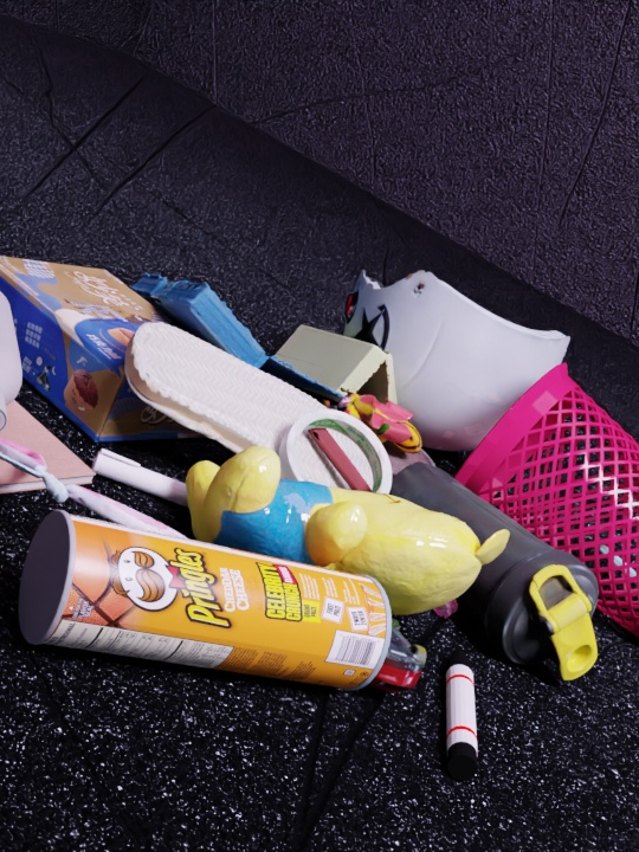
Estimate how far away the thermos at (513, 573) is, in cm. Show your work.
Edge pixels: (392, 492), (591, 624)
Physical size parallel to the image plane ≈ 19.8 cm
Size in the image = √((591 - 392)² + (624 - 492)²) = 239 px
Focal length ≈ 1090 px
Distance = focal length × physical size / size in the image = 1090 × 19.8 / 239 = 90.3 cm
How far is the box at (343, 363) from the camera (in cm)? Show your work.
Edge pixels: (275, 354), (396, 388)
Physical size parallel to the image plane ≈ 13.3 cm
Size in the image = √((396 - 275)² + (388 - 354)²) = 126 px
Distance = focal length × physical size / size in the image = 1090 × 13.3 / 126 = 115.1 cm
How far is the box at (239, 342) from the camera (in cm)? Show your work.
Edge pixels: (150, 273), (330, 402)
Physical size parallel to the image plane ≈ 21.5 cm
Size in the image = √((330 - 150)² + (402 - 273)²) = 221 px
Distance = focal length × physical size / size in the image = 1090 × 21.5 / 221 = 106.0 cm
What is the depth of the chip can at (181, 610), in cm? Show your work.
Edge pixels: (22, 574), (393, 631)
Physical size parallel to the image plane ≈ 22.6 cm
Size in the image = √((393 - 22)² + (631 - 574)²) = 375 px
Distance = focal length × physical size / size in the image = 1090 × 22.6 / 375 = 65.7 cm
